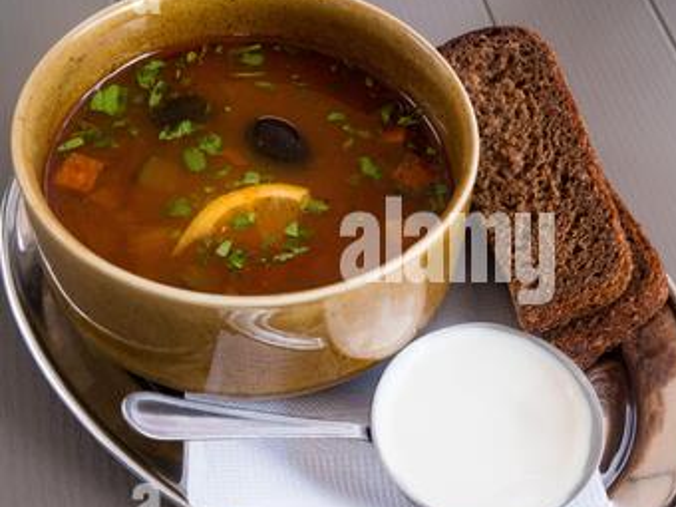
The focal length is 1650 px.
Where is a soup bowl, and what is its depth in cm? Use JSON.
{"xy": [247, 321], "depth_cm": 43.7}
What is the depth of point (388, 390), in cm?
47.5
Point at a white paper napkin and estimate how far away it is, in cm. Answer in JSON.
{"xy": [335, 464], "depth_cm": 47.0}
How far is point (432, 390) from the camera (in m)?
0.479
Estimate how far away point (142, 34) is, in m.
0.503
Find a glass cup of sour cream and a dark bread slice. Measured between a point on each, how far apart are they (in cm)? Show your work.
Glass cup of sour cream: pixel (486, 426), depth ≈ 47.1 cm
Dark bread slice: pixel (543, 168), depth ≈ 54.3 cm
Offset in the image plane ≈ 8.1 cm
Depth offset = 54.3 - 47.1 = 7.2 cm
Distance = √(offset in the image plane² + depth offset²) = √(8.1² + 7.2²) = 10.8 cm
